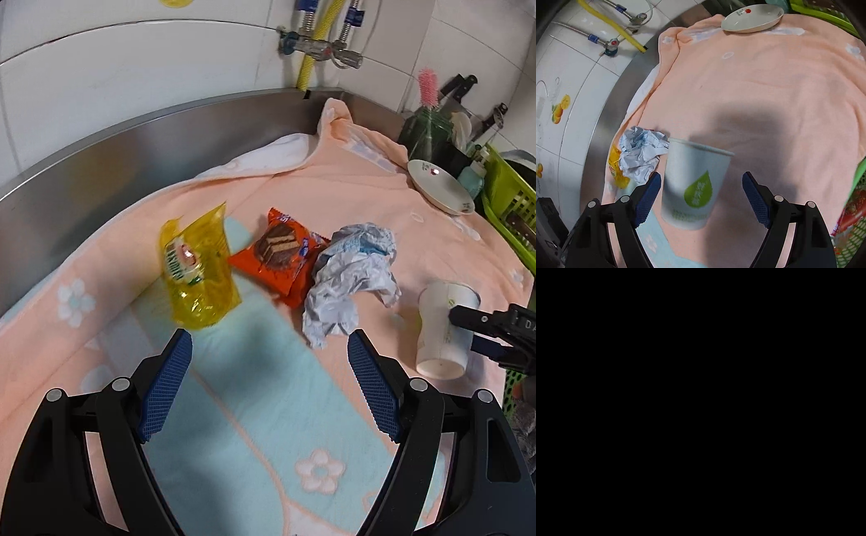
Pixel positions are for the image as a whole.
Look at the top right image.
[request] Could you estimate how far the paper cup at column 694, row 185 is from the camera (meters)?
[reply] 0.096
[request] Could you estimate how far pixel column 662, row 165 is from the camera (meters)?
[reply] 0.210
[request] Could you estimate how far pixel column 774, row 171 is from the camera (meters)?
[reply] 0.109
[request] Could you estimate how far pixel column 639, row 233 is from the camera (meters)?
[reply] 0.192
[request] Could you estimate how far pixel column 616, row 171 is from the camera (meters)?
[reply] 0.260
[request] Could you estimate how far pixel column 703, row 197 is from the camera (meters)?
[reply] 0.099
